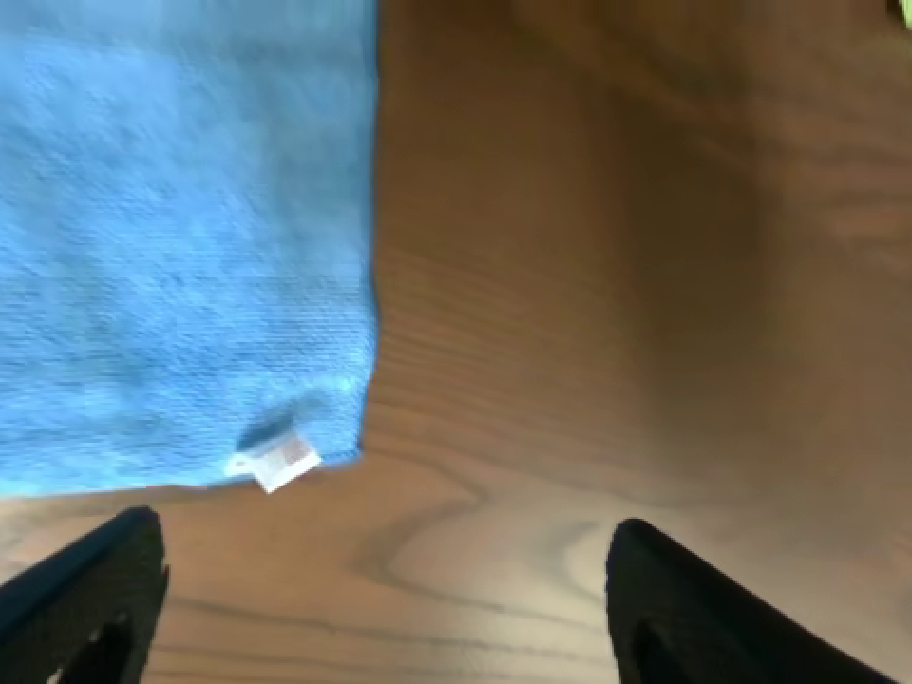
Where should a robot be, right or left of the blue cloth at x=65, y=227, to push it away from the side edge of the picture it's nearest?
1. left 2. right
1. left
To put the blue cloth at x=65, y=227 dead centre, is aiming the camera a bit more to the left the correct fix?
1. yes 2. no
1. yes
